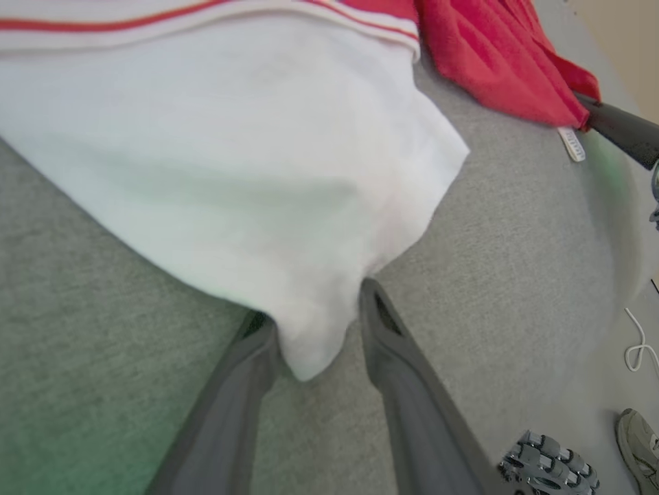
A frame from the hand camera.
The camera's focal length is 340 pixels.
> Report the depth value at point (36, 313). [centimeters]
about 6.9 cm
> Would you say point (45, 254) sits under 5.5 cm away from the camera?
no
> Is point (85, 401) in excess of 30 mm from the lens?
yes
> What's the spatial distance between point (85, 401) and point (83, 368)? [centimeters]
about 0.7 cm
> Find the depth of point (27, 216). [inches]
about 2.8 in
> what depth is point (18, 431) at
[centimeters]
about 6.3 cm
